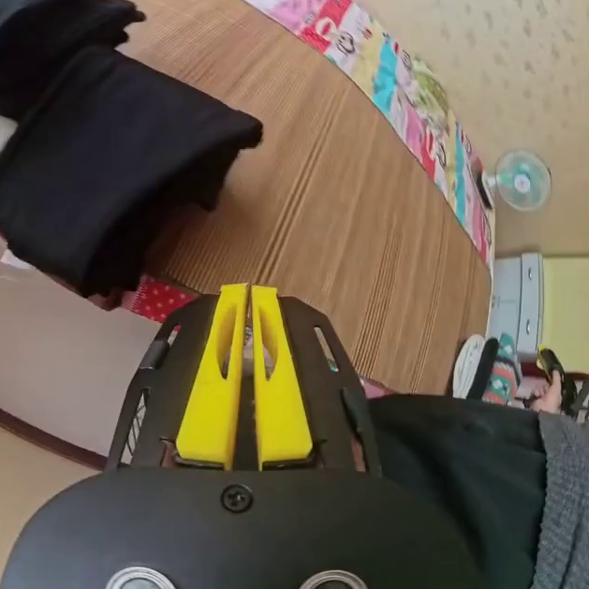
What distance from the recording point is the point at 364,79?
32.43 inches

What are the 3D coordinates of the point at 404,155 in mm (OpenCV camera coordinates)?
(455, -542, 937)

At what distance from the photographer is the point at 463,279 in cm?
123.0

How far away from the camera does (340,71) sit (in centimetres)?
75.3

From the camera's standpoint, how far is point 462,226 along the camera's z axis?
1246 millimetres

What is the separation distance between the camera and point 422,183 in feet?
3.327

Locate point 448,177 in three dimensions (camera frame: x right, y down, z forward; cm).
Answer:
(81.7, -59.1, 118.9)

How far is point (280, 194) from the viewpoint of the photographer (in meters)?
0.613

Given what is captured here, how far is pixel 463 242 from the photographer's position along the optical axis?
123.9 centimetres

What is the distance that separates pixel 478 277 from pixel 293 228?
4.243 feet

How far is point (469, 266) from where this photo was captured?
1.281 m

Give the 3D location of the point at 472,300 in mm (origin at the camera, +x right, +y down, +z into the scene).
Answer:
(985, 31, 1298)

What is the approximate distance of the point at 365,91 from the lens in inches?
32.25
